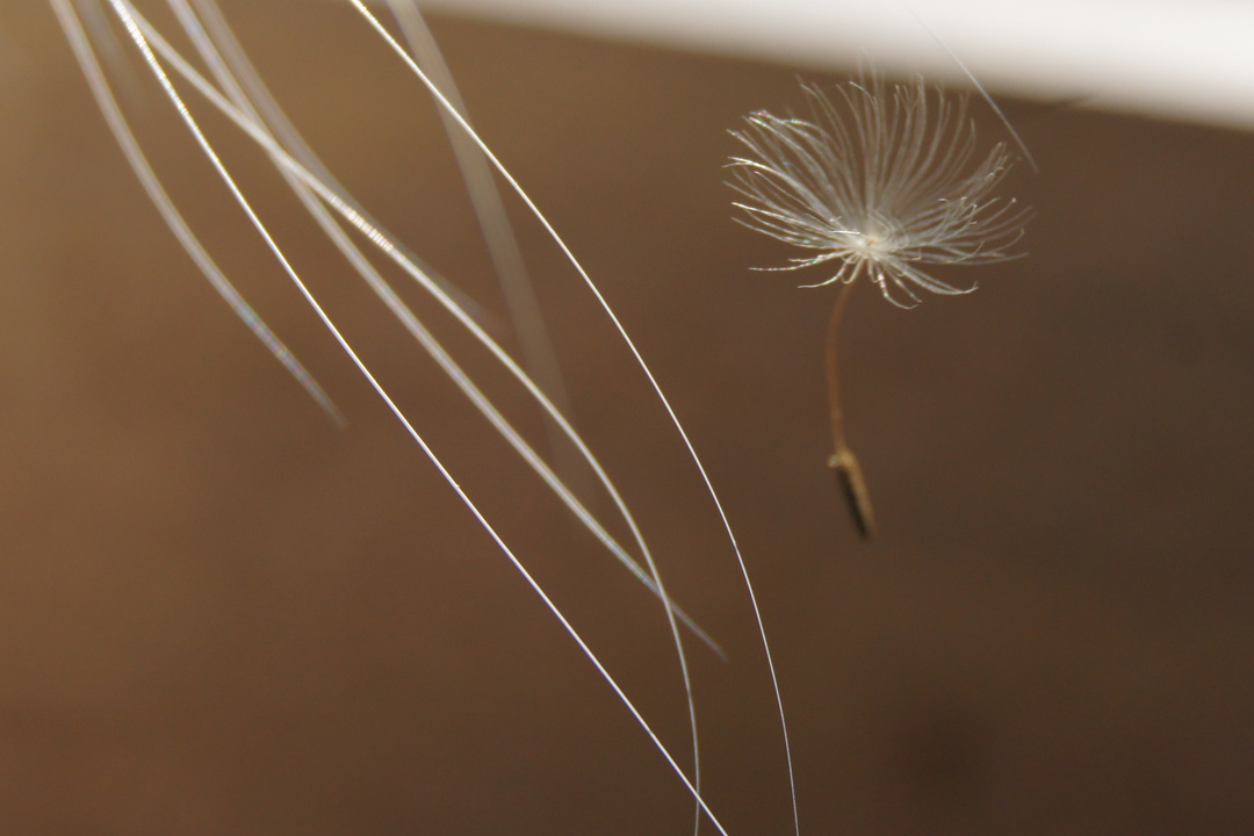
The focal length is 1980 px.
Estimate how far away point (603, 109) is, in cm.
8.7
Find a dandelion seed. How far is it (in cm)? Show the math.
Position in the image: (877, 208)
Opposite edges: (863, 534), (881, 83)
Apparent size = sqrt((881 - 863)^2 + (534 - 83)^2) = 451 px
Physical size: about 1.5 cm
Distance = focal length * physical size / apparent size = 1980 * 1.5 / 451 = 6.6 cm
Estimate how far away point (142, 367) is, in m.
0.090
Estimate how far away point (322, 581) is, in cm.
8.9
